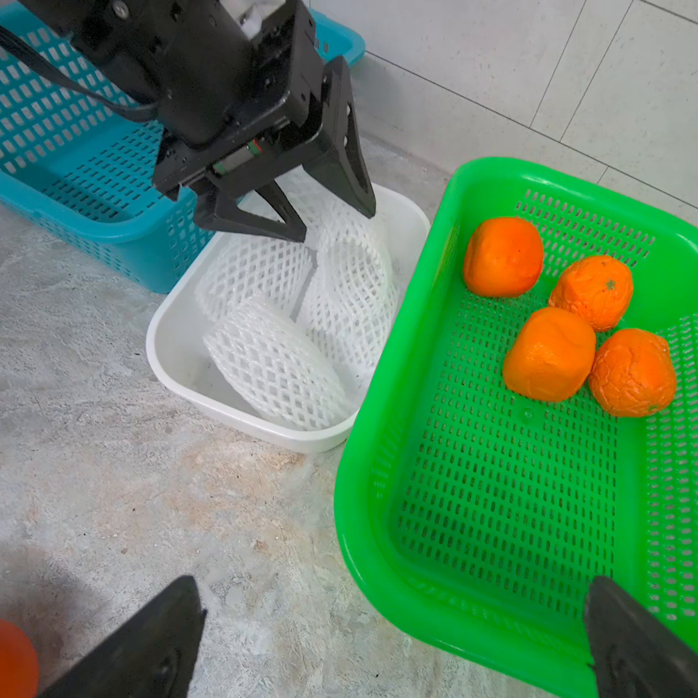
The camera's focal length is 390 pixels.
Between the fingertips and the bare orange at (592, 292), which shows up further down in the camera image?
The fingertips
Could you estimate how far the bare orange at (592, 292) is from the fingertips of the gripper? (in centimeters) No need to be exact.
Approx. 34 cm
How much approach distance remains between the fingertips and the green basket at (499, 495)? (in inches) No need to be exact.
Approx. 7 in
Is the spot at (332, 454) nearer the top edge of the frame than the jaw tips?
Yes
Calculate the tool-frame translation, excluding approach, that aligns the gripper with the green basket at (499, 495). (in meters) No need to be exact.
0.09 m right and 0.14 m down
